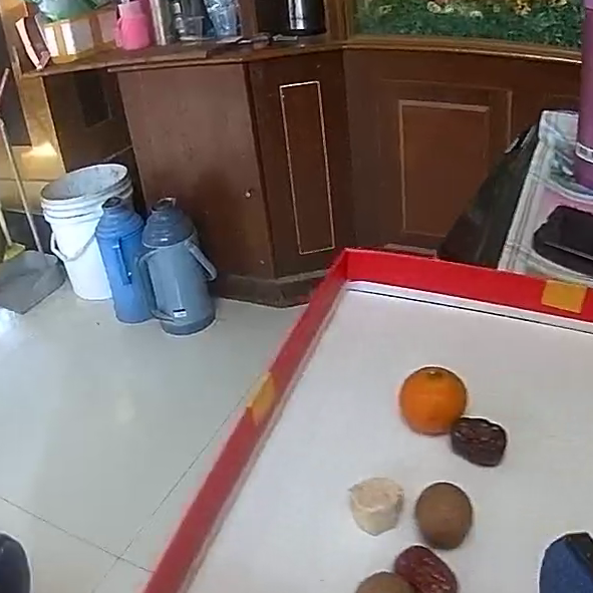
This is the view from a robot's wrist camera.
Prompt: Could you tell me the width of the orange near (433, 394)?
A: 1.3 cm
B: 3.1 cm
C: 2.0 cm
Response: B

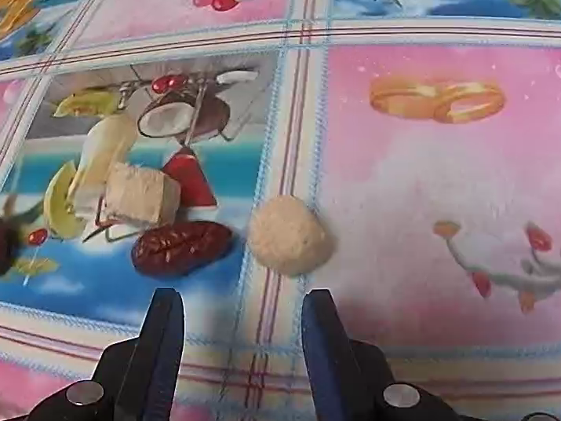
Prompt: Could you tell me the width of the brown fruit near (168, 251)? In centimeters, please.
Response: 1.6 cm

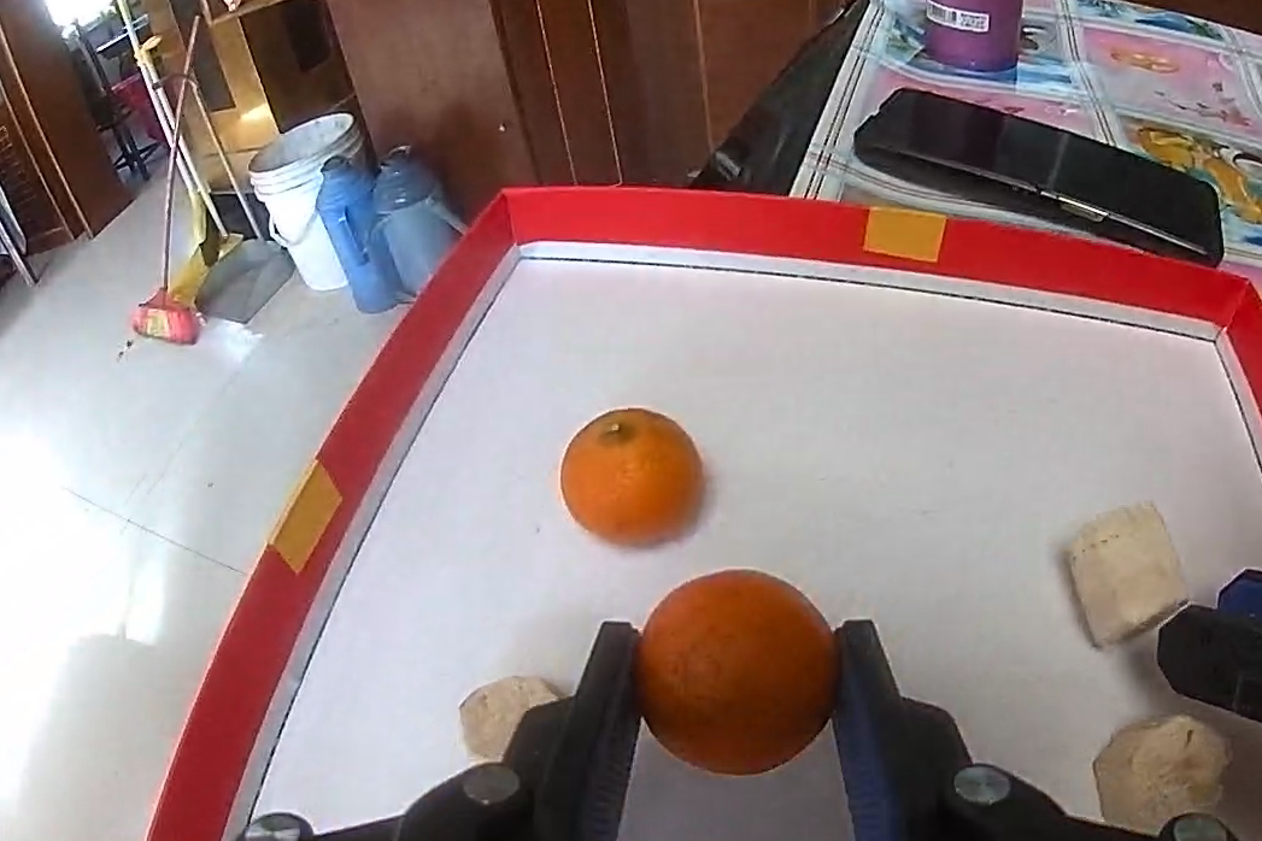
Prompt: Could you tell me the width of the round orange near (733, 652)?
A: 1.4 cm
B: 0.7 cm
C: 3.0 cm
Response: C

